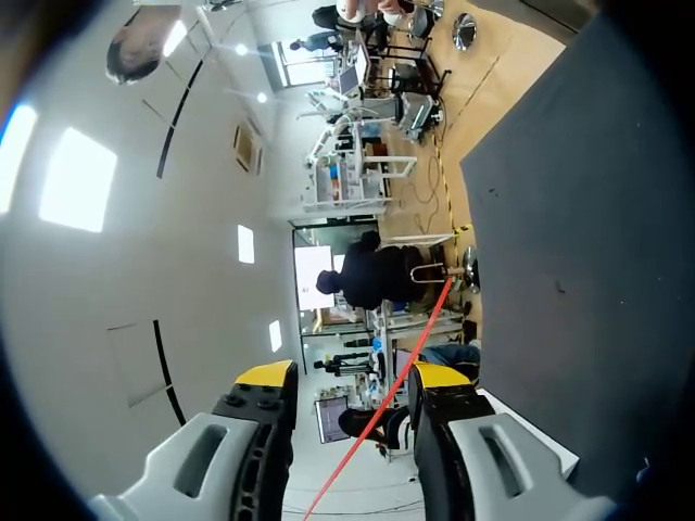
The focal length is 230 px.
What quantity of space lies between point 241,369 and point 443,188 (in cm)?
351.7

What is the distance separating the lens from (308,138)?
4464mm

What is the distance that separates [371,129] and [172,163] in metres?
4.15

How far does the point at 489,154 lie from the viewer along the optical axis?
30.2 cm

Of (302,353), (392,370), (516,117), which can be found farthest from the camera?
(302,353)

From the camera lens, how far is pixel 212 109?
204.8 centimetres

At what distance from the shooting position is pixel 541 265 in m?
0.23

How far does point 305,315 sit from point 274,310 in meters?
1.62

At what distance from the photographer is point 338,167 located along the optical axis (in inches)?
172.19

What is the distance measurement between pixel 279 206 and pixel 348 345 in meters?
3.41

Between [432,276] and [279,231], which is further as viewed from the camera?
[279,231]

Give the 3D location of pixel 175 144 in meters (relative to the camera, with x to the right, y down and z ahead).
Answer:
(-1.787, -1.214, 1.532)

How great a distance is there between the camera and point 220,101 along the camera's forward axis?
7.240 ft

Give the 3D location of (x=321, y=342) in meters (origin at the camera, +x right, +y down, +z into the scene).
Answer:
(-0.848, 2.074, 5.920)

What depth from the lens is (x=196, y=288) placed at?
2.07 meters

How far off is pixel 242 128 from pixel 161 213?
2422 mm

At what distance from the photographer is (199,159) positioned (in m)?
2.02

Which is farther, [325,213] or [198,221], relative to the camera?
[325,213]

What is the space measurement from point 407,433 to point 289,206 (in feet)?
14.61

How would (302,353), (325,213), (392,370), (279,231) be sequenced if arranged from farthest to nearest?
(302,353)
(279,231)
(325,213)
(392,370)

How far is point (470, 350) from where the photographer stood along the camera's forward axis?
145.4 centimetres

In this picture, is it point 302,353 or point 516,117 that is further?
point 302,353

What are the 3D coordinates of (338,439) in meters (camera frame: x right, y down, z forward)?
(-0.175, 2.016, 2.103)
